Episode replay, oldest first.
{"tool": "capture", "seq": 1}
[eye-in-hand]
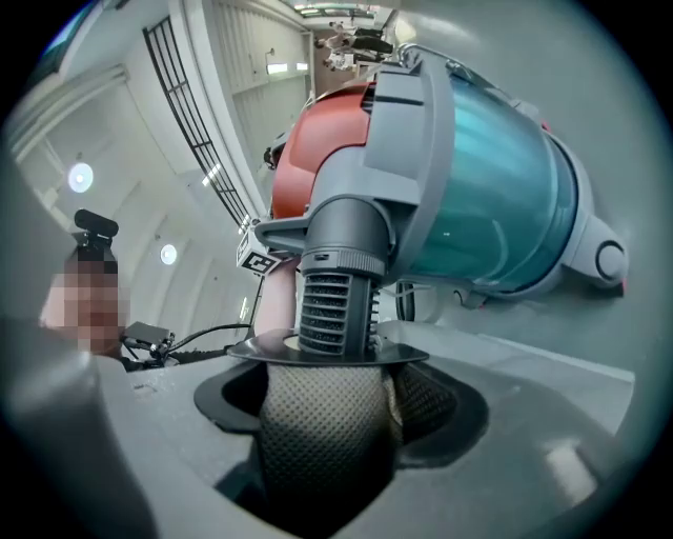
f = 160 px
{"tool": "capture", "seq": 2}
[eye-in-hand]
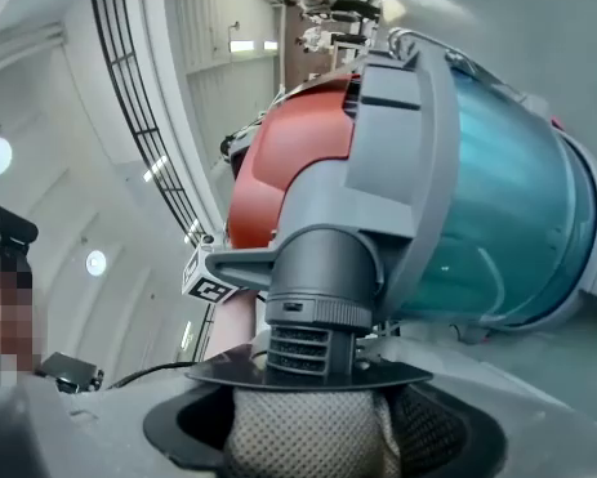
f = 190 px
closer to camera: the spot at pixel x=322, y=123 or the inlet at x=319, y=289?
the inlet at x=319, y=289
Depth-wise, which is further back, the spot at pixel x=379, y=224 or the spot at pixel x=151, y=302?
the spot at pixel x=151, y=302
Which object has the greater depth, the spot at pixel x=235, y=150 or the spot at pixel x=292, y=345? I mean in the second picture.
the spot at pixel x=235, y=150
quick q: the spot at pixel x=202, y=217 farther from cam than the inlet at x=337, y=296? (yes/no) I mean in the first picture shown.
yes
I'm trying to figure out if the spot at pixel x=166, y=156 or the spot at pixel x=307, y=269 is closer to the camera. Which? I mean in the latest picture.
the spot at pixel x=307, y=269
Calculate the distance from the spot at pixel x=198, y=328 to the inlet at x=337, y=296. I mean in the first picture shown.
22.4 feet
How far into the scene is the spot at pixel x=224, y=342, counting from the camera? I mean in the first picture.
17.8 feet
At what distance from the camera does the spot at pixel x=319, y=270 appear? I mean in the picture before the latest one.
0.3 feet
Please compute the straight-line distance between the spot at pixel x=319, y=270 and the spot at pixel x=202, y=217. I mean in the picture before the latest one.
19.6 feet
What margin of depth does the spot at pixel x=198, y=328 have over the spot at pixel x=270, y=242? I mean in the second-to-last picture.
13.8 feet
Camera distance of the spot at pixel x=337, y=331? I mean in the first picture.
0.3 feet
